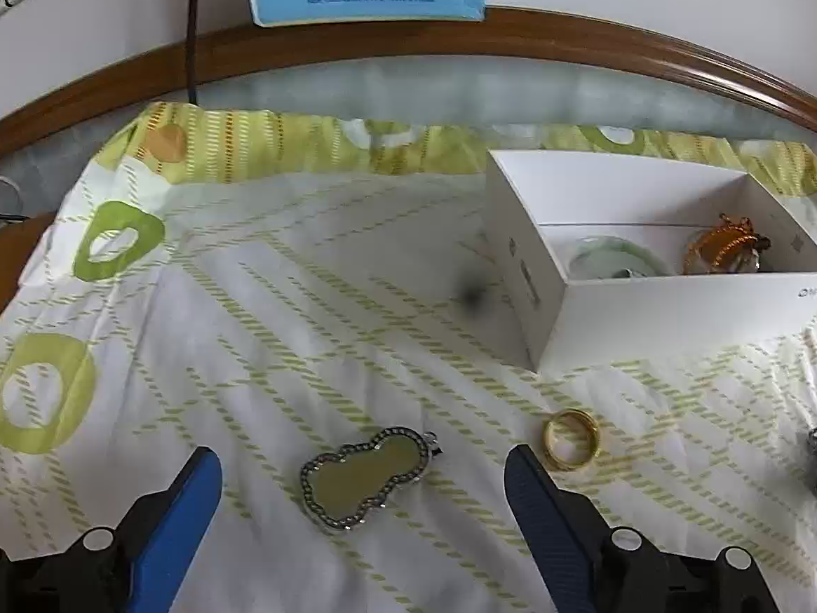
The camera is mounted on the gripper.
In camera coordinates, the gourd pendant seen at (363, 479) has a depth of 13.3 cm.
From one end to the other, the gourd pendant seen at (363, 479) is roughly 4.9 cm.
